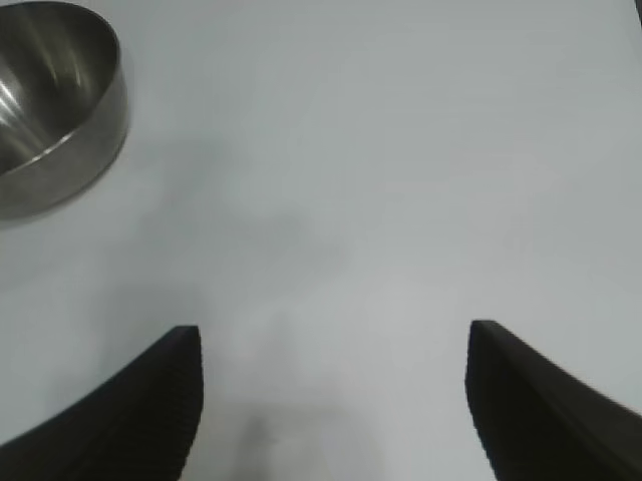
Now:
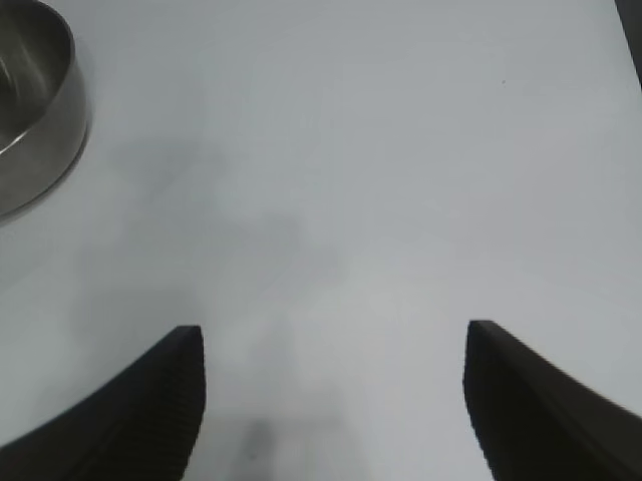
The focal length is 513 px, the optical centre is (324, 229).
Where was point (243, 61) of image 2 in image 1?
[273, 69]
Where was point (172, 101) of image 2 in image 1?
[205, 105]
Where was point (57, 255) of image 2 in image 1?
[95, 246]
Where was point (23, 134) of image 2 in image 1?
[70, 135]
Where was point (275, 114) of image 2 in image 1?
[302, 121]
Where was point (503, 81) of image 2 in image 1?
[523, 96]
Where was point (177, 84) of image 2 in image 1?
[210, 89]
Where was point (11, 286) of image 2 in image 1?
[52, 273]
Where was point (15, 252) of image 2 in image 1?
[56, 241]
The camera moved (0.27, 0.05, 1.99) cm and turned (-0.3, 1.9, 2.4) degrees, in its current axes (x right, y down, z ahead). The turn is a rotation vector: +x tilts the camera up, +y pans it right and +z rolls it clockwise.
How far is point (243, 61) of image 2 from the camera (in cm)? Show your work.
Match in image 1: (273, 69)
Lens distortion: small
Without the rotation = (273, 69) rotated by (0.3, -1.9, -2.4) degrees = (249, 68)
Shift in y = 68 - 61 = 7 px, too small to triangulate
Estimated depth ≈ 48.3 cm
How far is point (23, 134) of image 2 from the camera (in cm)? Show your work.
Match in image 1: (70, 135)
Lens distortion: small
Without the rotation = (70, 135) rotated by (0.3, -1.9, -2.4) degrees = (44, 142)
Shift in x = 44 - 23 = 21 px
Pixels from centre = 44 - 324 = -280 px
Depth = (focal length * move right - pixels from centre * move ahead) / shift = (513 * 0.27 - (-280) * 1.99) / 21 = (138.51 - (-557.2)) / 21 = 695.71 / 21 = 33.1 cm
